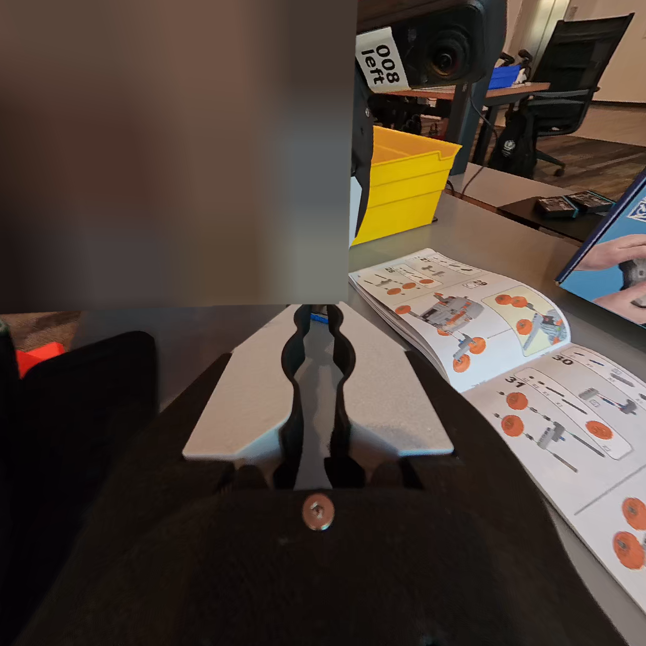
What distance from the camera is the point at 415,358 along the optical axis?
0.304 feet

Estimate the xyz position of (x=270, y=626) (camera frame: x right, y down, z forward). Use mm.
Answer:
(-7, 43, 38)

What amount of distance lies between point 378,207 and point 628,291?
252 mm

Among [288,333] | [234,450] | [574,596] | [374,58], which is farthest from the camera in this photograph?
[374,58]

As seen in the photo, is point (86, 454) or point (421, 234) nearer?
point (86, 454)

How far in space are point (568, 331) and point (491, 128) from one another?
2.30 m

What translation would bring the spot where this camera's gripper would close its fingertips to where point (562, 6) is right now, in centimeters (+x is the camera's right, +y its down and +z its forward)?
(363.7, -479.4, 396.8)

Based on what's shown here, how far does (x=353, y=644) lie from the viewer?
0.04 metres

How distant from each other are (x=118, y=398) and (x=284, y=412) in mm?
186

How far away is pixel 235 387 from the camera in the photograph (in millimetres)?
81

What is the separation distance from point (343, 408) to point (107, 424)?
18.9cm

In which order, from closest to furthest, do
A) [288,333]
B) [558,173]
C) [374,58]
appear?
[288,333]
[374,58]
[558,173]

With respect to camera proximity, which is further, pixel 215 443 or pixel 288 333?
pixel 288 333

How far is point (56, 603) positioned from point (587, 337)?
0.34 meters

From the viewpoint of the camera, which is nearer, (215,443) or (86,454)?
(215,443)

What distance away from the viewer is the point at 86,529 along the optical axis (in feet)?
0.17

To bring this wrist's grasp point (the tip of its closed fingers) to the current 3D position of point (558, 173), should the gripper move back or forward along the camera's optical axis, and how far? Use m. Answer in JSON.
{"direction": "forward", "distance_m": 2.371}

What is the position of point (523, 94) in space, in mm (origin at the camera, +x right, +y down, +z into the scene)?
(1309, -1496, 1773)

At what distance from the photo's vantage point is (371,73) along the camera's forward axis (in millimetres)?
176

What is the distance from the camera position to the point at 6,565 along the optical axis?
5.12 inches

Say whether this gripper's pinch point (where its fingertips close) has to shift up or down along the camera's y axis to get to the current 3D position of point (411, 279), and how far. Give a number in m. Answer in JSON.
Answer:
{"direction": "up", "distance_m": 0.035}

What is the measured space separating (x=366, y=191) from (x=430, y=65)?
76mm

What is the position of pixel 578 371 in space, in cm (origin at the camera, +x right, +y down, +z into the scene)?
(19.2, 3.7, 20.4)

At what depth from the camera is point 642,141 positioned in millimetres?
3167

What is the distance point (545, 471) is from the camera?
6.34 inches

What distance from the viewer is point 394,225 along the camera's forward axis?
38.4 centimetres

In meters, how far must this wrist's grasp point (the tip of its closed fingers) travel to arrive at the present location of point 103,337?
0.25
